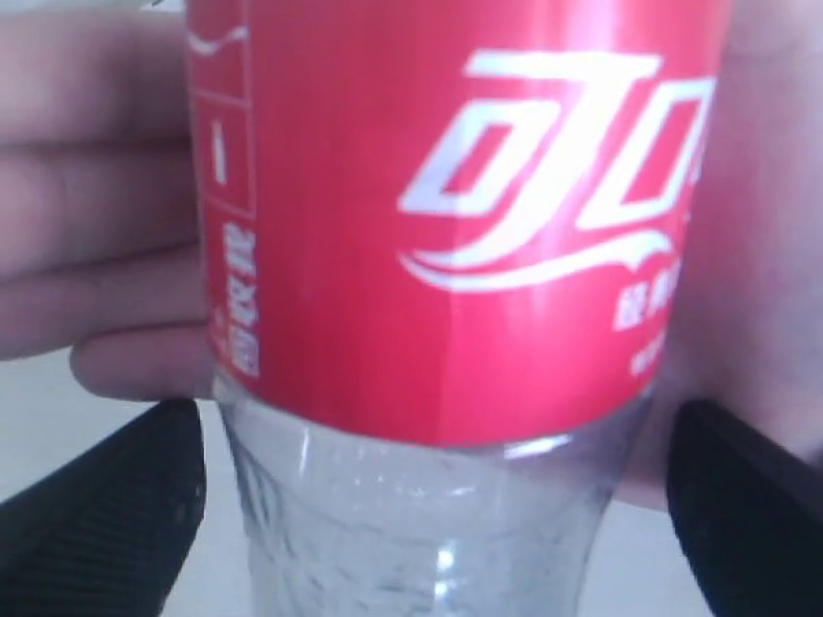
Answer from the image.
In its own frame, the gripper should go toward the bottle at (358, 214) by 1.0 cm left and 5.4 cm up.
